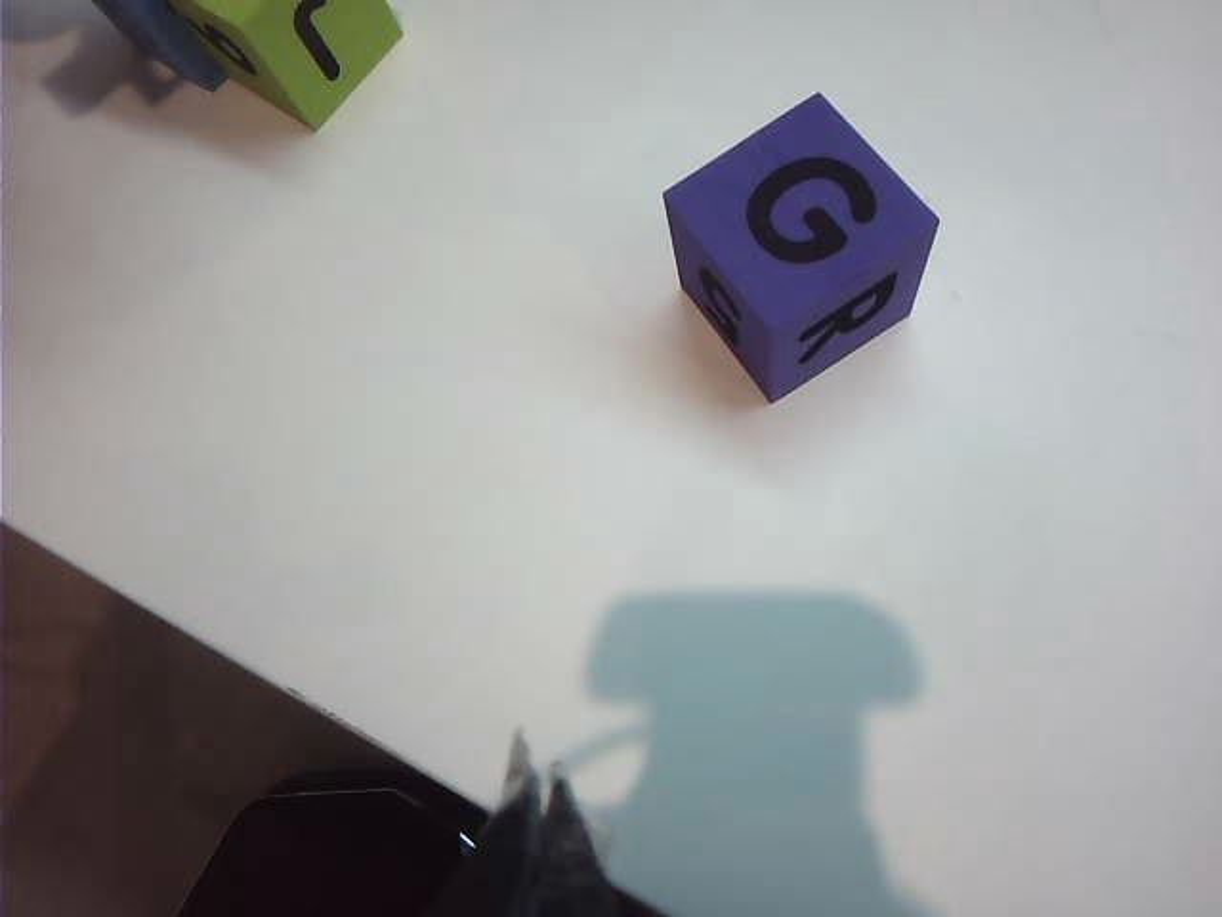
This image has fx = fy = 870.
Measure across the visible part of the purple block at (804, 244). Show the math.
True size ≈ 6.6 cm
Endpoints: (739, 145), (867, 340)
Size in pixels = √((867 − 739)² + (340 − 145)²) = 233 px
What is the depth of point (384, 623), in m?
0.26
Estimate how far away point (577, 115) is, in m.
0.30
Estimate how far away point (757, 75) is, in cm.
29.5
